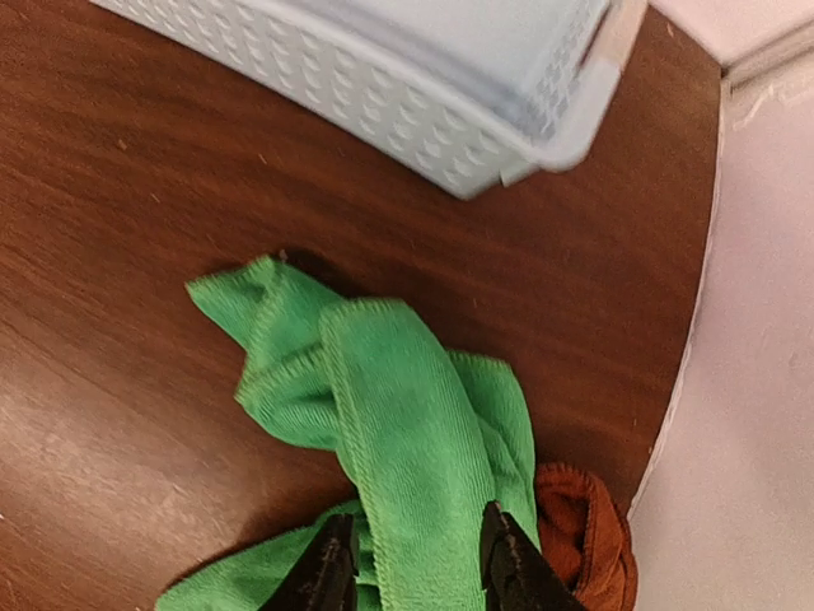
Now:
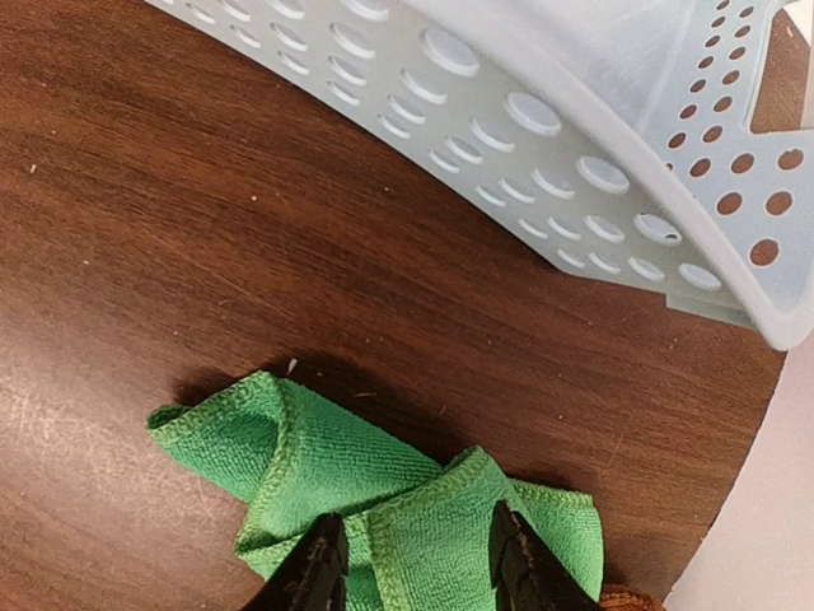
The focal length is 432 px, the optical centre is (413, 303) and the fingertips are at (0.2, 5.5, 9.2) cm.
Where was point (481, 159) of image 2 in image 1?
[380, 117]
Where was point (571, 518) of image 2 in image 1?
[492, 380]
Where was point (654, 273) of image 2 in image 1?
[479, 159]
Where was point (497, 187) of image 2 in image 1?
[395, 133]
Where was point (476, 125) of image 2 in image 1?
[371, 95]
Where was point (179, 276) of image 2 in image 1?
[214, 204]
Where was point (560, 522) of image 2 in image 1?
[483, 383]
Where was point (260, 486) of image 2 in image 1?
[255, 320]
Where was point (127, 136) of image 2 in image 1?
[186, 126]
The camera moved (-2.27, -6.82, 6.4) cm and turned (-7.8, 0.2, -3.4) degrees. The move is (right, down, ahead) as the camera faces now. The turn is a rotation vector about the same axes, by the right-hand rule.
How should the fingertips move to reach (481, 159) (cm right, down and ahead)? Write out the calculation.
Same point in image 1: (380, 117)
Lens distortion: too large to triangulate
Estimated depth ~ 8.7 cm
Right of the camera = (x - centre x) * depth / focal length = (481 - 413) * 8.7 / 432 = 1.4 cm
Down from the camera = (y - centre y) * depth / focal length = (159 - 303) * 8.7 / 432 = -2.9 cm
Offset = (right, down, depth) - fingertips = (1.4, -2.9, 8.7) - (0.2, 5.5, 9.2) = (1.2, -8.4, -0.5) cm
If I closed now, would that point be between the fingertips? no
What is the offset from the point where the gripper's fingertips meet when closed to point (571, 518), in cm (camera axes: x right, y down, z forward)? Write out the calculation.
Same point in image 1: (492, 380)
Lens distortion: too large to triangulate
Estimated depth ~ 13.7 cm
Right of the camera ~ 5.8 cm
Down from the camera ~ 7.9 cm
Offset = (right, down, depth) - fingertips = (5.8, 7.9, 13.7) - (0.2, 5.5, 9.2) = (5.6, 2.4, 4.5) cm
If I closed now, would that point be between the fingertips? no
